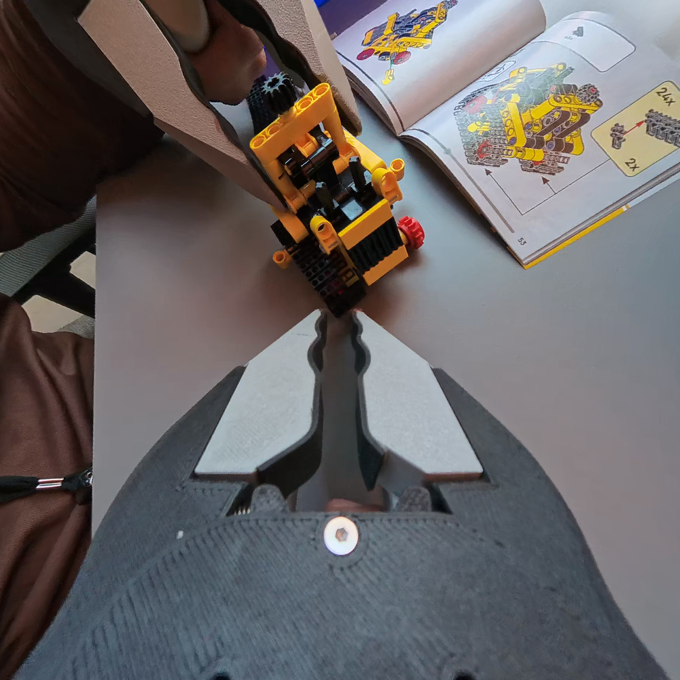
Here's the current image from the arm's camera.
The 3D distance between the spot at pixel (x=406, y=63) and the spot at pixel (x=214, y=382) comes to 23.3 centimetres.
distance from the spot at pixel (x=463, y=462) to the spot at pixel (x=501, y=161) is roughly 15.2 centimetres
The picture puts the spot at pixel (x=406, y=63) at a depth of 17.9 centimetres.
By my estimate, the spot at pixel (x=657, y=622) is 9.5 centimetres from the camera.
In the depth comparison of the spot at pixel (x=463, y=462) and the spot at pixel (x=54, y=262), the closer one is the spot at pixel (x=463, y=462).
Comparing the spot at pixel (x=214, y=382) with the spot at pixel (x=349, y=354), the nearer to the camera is the spot at pixel (x=349, y=354).
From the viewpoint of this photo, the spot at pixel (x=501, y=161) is 14.4 centimetres away.
